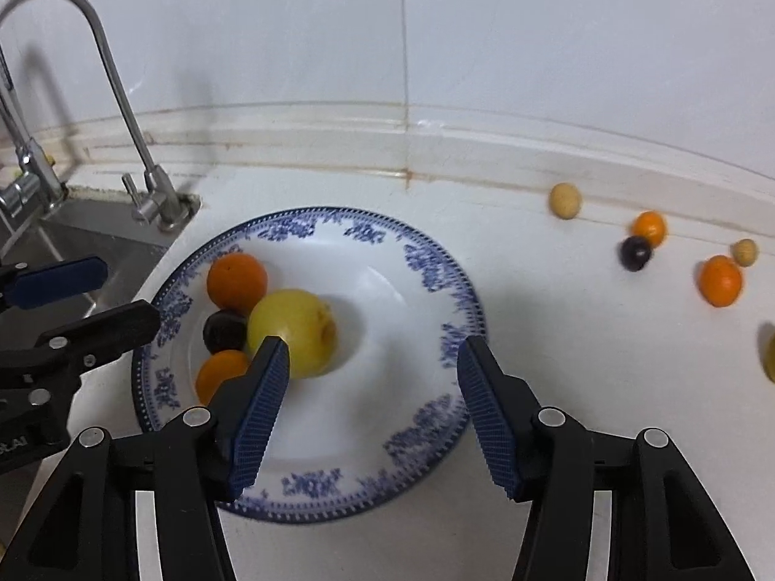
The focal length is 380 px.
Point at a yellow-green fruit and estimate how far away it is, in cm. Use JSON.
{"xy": [297, 316], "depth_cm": 18.0}
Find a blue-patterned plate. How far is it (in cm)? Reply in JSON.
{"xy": [359, 433], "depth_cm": 17.4}
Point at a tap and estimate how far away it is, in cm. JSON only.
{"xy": [160, 203], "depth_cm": 31.1}
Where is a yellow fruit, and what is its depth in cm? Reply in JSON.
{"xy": [563, 200], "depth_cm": 26.9}
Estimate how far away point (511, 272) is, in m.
0.248
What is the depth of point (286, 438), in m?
0.174
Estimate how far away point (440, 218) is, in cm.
29.1
